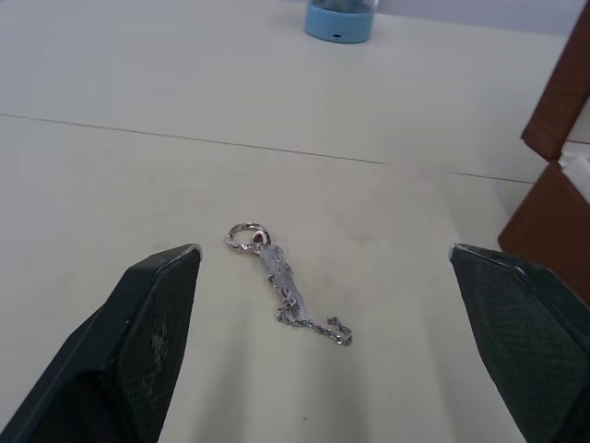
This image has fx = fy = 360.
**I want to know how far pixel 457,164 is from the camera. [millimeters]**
253 mm

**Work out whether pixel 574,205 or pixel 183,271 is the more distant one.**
Pixel 574,205

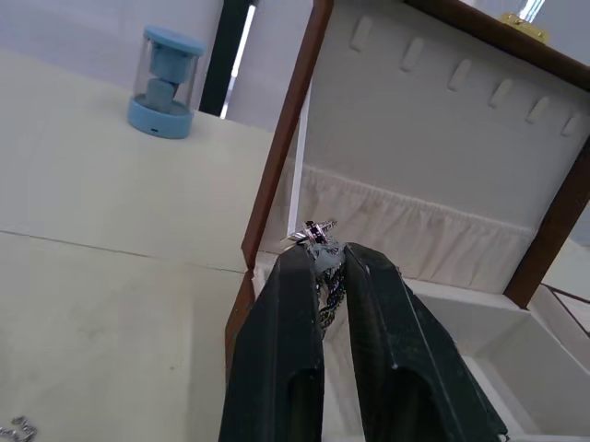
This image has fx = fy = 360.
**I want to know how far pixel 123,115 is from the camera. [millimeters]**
482 mm

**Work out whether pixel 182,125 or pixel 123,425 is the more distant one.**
Pixel 182,125

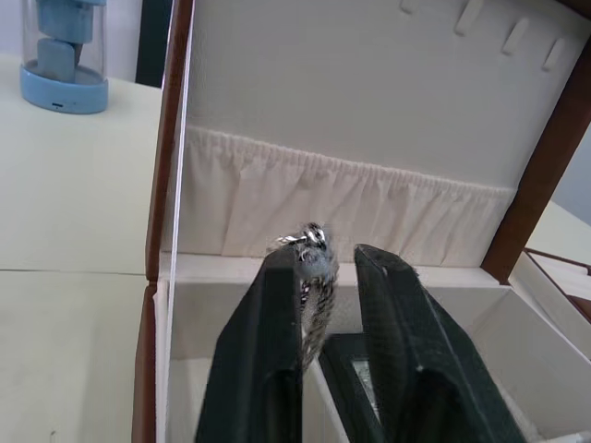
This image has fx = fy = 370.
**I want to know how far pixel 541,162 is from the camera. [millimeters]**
226 mm

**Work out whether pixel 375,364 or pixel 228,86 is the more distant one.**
Pixel 228,86

